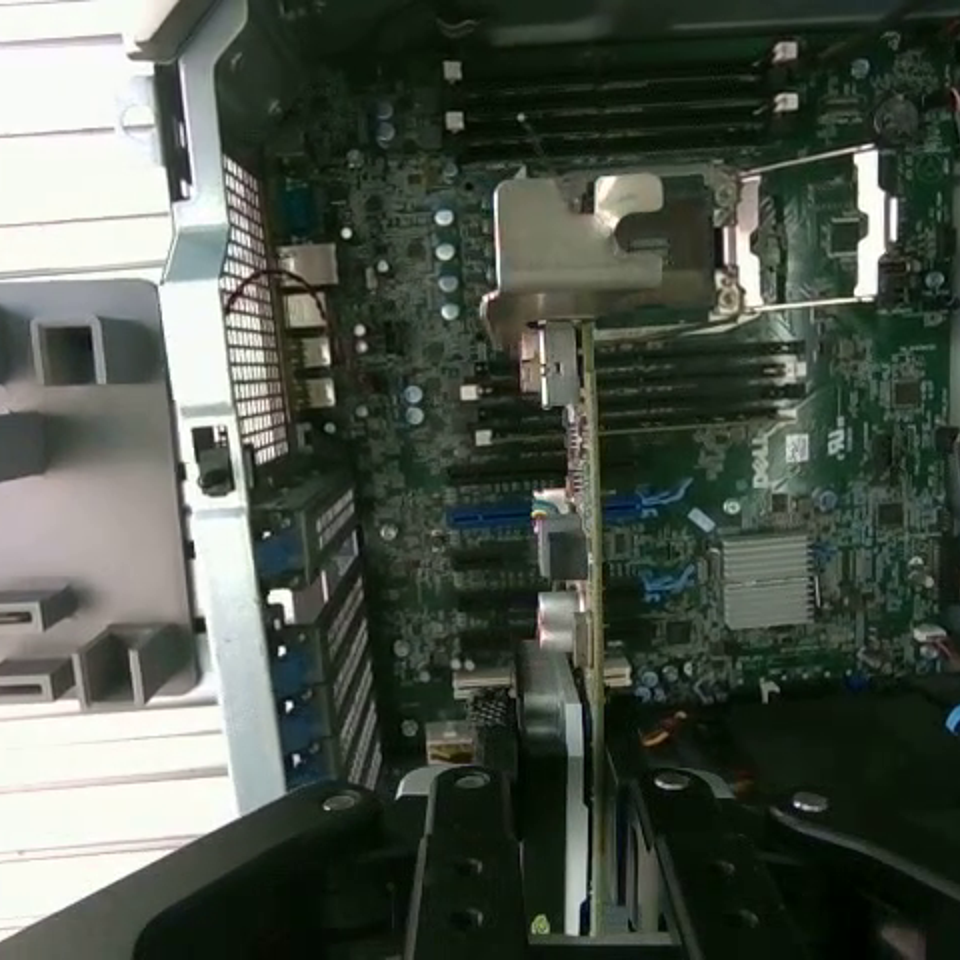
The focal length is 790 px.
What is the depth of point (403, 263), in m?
0.357
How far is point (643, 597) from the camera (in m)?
0.384
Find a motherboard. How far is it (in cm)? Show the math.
Pixel: (765, 459)
Edges: (606, 49), (641, 698)
Size in the image = sqrt((641 - 606)^2 + (698 - 49)^2) = 650 px
Actual size ≈ 30.1 cm
Depth = focal length * actual size / size in the image = 790 * 30.1 / 650 = 36.6 cm
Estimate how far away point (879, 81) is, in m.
0.351
